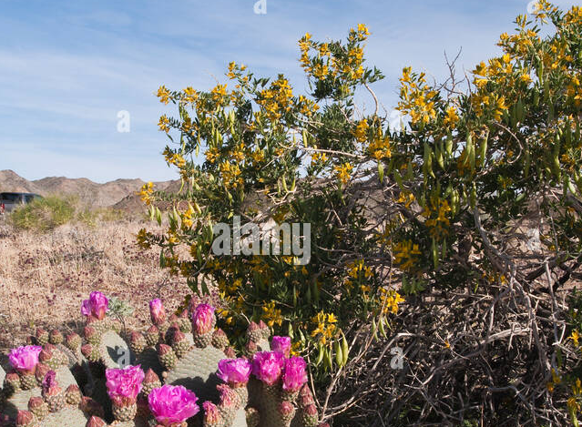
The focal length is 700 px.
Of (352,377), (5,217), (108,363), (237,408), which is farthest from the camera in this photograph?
(5,217)

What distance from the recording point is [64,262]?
1107cm

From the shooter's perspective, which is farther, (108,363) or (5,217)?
(5,217)

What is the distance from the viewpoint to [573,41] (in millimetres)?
3784

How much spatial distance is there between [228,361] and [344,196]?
1.51 m

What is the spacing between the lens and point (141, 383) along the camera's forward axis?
281cm

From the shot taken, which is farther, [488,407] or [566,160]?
[488,407]

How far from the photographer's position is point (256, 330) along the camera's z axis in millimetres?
3284

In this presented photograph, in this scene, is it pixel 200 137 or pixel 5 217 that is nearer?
pixel 200 137

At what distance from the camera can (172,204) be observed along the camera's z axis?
13.6 ft

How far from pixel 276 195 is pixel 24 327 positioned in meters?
4.22

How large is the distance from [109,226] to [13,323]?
9902 mm

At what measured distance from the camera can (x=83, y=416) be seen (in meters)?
2.82

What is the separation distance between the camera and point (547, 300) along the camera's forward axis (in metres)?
3.75

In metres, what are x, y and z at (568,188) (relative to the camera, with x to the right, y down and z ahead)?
(1.28, -0.11, 3.31)

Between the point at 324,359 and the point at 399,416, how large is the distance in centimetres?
68

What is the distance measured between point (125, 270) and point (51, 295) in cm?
204

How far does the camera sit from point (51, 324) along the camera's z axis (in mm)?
6955

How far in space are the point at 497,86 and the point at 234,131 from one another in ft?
4.98

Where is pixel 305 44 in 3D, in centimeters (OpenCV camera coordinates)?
(8, -102, 436)

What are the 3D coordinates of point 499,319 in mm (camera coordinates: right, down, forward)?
(1194, 610, 4012)

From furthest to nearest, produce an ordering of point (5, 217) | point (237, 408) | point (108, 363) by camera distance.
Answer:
1. point (5, 217)
2. point (108, 363)
3. point (237, 408)

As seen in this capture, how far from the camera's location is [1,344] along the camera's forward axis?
6443 mm
